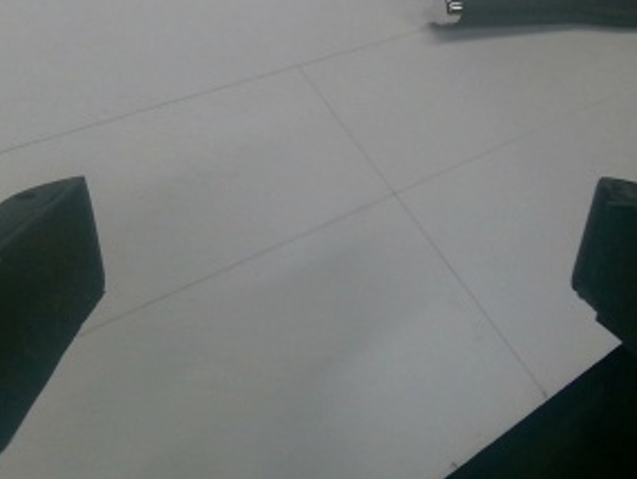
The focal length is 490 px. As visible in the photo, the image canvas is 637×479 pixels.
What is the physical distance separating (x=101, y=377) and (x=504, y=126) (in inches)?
9.16

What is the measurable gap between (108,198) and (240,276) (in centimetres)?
6.6

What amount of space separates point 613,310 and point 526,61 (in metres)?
0.262

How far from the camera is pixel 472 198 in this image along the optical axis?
24.0 cm

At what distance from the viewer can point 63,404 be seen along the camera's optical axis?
161 millimetres

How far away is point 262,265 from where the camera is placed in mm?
201

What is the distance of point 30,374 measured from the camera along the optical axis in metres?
0.068

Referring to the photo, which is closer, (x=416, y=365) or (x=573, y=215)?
(x=416, y=365)

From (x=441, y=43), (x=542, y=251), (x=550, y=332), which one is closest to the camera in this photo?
(x=550, y=332)

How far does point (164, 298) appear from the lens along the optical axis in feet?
0.611

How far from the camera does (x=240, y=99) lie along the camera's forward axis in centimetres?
24.5

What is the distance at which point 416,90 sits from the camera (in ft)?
0.889

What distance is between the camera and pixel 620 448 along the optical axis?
18.8cm

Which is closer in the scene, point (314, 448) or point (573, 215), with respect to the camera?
point (314, 448)

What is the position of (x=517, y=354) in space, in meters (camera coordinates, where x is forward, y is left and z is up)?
(0.203, -0.082, -0.048)

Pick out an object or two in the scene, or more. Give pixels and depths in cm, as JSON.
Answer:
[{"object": "comb", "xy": [566, 3], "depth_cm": 32.0}]

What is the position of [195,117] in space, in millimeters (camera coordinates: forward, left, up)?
(233, 60, 59)

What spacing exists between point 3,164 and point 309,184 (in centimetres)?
13.2
